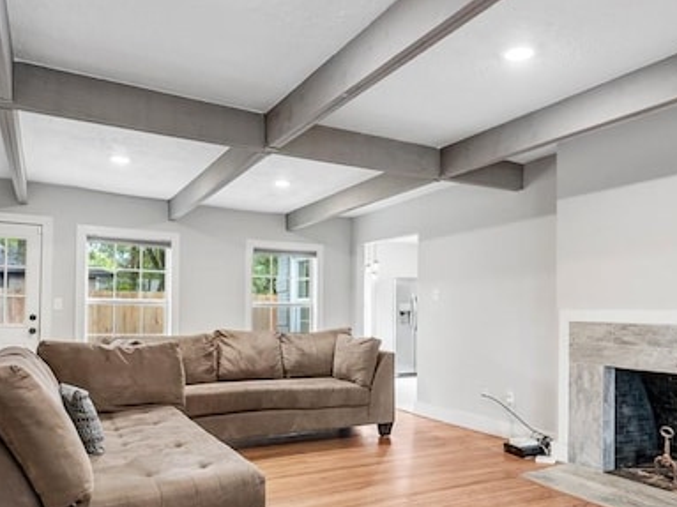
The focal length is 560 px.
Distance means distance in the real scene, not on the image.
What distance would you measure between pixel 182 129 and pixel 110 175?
2506 mm

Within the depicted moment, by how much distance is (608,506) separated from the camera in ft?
10.1

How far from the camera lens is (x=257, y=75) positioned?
3.37 meters

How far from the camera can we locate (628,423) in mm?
3876

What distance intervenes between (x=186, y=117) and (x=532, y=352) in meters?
3.34

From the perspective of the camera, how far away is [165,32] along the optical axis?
116 inches

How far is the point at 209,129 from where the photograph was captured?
3.83 meters

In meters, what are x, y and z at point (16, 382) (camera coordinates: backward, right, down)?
(-1.88, -1.02, 0.42)

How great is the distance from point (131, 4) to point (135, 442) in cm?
204

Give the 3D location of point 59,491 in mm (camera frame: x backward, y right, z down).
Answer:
(-1879, -908, 786)

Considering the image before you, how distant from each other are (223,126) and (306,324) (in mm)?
4470

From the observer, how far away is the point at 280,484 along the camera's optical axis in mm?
3655

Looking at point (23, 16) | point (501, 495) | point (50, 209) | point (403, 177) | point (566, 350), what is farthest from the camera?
point (50, 209)

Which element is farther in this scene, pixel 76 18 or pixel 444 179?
pixel 444 179

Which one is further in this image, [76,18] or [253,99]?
[253,99]

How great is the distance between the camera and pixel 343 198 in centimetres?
634

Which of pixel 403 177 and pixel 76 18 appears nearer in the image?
pixel 76 18

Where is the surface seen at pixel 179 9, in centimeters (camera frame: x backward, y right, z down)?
(-272, -70, -108)

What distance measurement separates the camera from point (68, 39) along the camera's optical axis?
10.0 feet

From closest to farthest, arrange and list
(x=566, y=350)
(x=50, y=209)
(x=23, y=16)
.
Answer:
(x=23, y=16) → (x=566, y=350) → (x=50, y=209)

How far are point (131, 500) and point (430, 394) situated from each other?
178 inches

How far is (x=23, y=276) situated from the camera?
20.6 feet

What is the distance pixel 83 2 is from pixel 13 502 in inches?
81.6
